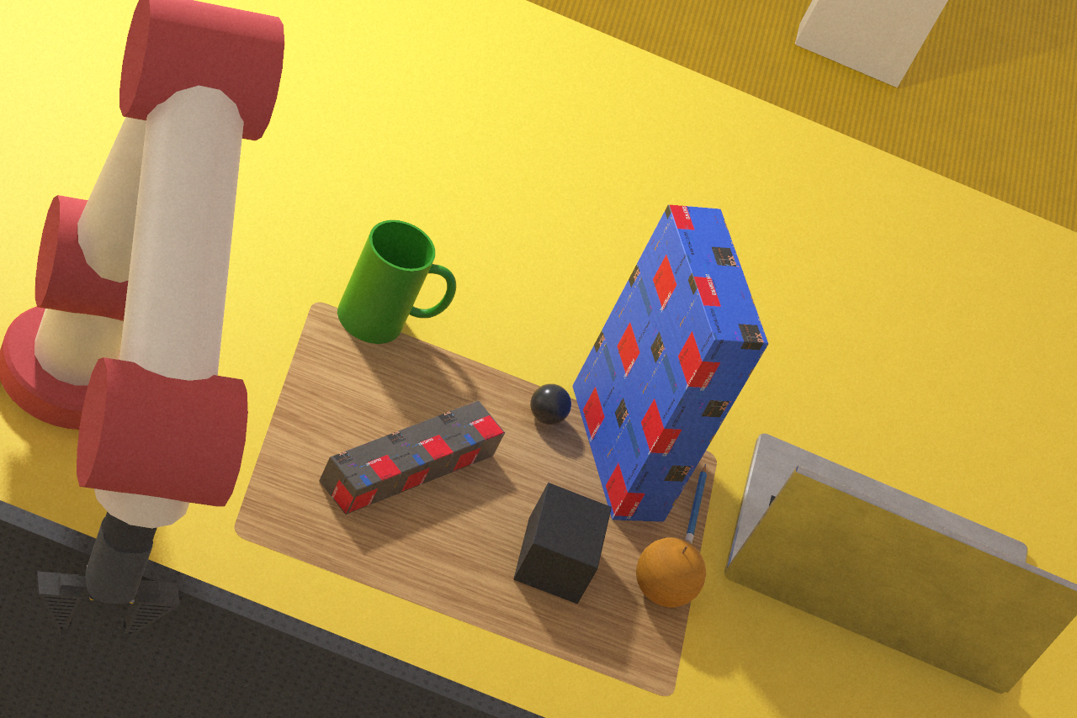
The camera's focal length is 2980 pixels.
How far back from the lens is the laptop @ (x=893, y=567)? Measure in m.
Answer:
2.96m
Let me check the distance from the ball @ (x=550, y=403) to the surface at (x=374, y=58). Measure in m.
Answer:
0.55m
Say the depth of the box @ (x=411, y=456). Measure in m.
Answer:
2.96m
Give an estimate of the distance between the surface at (x=171, y=90) and the laptop @ (x=893, y=567). Measure in m.
Answer:
0.93m
Is the ball @ (x=550, y=403) in excess of 1.5m from the lens?
Answer:
Yes
Is the surface at (x=171, y=90) nearer than 2m to the camera or not?
Answer:
No
how much deeper in the frame is the surface at (x=374, y=58) than the surface at (x=936, y=544)
Measure in m.
Answer:
0.49m
How far is the box @ (x=411, y=456) from the surface at (x=1044, y=628)? Measure in m.
Answer:
0.65m
